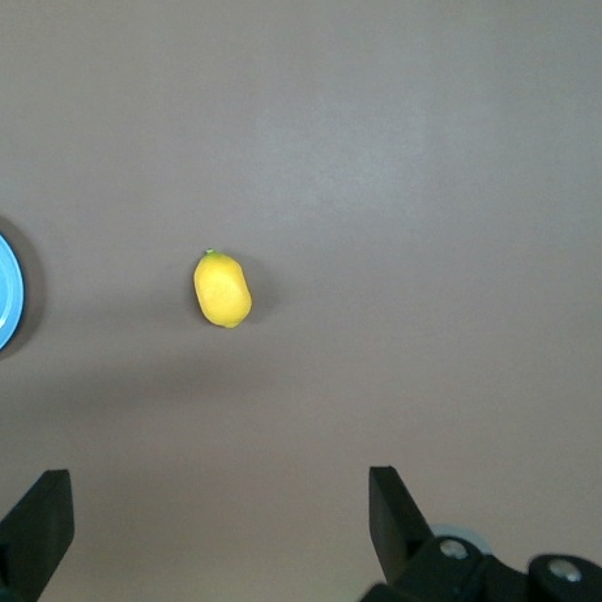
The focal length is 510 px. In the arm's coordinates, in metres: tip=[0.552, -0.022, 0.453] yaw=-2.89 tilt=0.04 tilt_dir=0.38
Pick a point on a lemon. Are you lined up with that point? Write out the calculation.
Lemon: pixel (223, 298)
Spot straight below the gripper: (255, 294)
Offset right in the picture ≈ -0.034 m
Offset up in the picture ≈ 0.004 m
Picture right, in the arm's axes = (cos(yaw), sin(yaw)) = (cos(-2.89), sin(-2.89)) = (-0.969, -0.249)
Picture up, in the arm's axes = (-sin(yaw), cos(yaw)) = (0.249, -0.969)
Move = offset right * picture right + offset up * picture up = -0.034 * (-0.969, -0.249) + 0.004 * (0.249, -0.969) = (0.034, 0.005) m
Target = tip + move = (0.552, -0.022) + (0.034, 0.005) = (0.586, -0.017) m
Distance to move = sqrt(0.034^2 + 0.005^2) = 0.034 m
Lined up (within 0.02 m)? 0.034 >= 0.02, so no
